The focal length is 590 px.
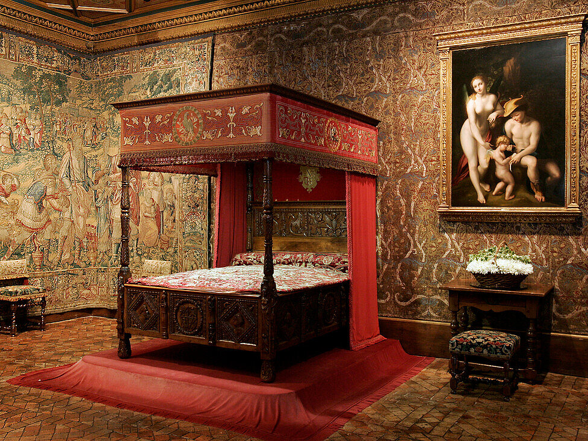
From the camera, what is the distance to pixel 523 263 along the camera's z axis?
589 cm

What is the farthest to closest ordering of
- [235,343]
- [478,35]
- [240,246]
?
[240,246]
[478,35]
[235,343]

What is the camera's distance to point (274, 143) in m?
5.03

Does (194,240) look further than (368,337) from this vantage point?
Yes

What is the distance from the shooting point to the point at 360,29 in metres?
7.30

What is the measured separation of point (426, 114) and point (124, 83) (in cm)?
474

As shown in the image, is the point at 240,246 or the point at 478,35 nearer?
the point at 478,35

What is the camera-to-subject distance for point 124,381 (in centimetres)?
544

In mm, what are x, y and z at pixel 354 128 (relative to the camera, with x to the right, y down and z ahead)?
(671, -1017, 6486)

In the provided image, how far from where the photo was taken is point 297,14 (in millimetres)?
7651

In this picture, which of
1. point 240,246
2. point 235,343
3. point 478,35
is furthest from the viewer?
point 240,246

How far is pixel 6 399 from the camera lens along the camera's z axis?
513 cm

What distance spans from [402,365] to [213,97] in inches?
139

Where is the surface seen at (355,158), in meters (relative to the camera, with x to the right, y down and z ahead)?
(0.69, -0.69, 6.51)

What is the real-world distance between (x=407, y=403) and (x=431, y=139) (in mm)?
3143

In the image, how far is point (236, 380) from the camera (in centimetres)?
509

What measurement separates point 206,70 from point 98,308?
4.04 m

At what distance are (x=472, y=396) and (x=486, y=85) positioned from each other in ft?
11.0

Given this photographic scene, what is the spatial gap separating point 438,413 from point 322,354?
1.50 metres

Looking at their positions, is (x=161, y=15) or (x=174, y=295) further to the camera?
(x=161, y=15)

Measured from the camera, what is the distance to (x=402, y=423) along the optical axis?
4688mm

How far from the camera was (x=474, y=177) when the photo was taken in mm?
6628

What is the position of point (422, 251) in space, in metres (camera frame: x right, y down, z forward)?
(1.52, 0.37, 6.96)
